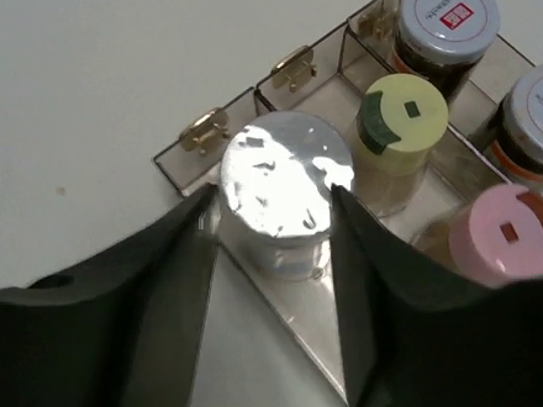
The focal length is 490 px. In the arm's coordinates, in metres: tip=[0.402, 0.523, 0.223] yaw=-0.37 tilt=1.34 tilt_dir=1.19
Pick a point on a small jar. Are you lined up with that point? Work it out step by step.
Small jar: at (448, 21)
Going straight down, the gripper lands at: (275, 234)
Offset right in the image ≈ 0.102 m
Offset up in the image ≈ 0.144 m
Image right, in the arm's axes = (cos(yaw), sin(yaw)) = (cos(-0.37), sin(-0.37)) = (0.932, -0.362)
Image up, in the arm's axes = (-sin(yaw), cos(yaw)) = (0.362, 0.932)
Move = offset right × image right + offset up × image up = 0.102 × (0.932, -0.362) + 0.144 × (0.362, 0.932) = (0.147, 0.097) m
Target = tip + move = (0.402, 0.523) + (0.147, 0.097) = (0.549, 0.620) m
Length of the move = √(0.147² + 0.097²) = 0.176 m
Lined up (within 0.02 m)? 0.176 ≥ 0.02, so no
